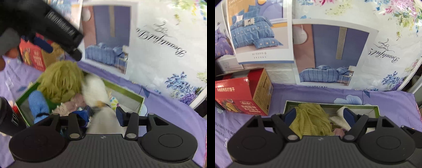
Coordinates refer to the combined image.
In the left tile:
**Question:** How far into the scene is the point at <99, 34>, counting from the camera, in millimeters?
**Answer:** 268 millimeters

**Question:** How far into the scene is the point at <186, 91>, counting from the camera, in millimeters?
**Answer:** 234 millimeters

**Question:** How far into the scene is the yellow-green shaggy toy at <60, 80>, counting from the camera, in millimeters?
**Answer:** 195 millimeters

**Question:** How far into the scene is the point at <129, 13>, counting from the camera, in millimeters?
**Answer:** 167 millimeters

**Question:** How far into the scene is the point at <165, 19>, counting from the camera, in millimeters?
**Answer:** 157 millimeters

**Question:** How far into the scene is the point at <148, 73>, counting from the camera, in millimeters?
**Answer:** 277 millimeters

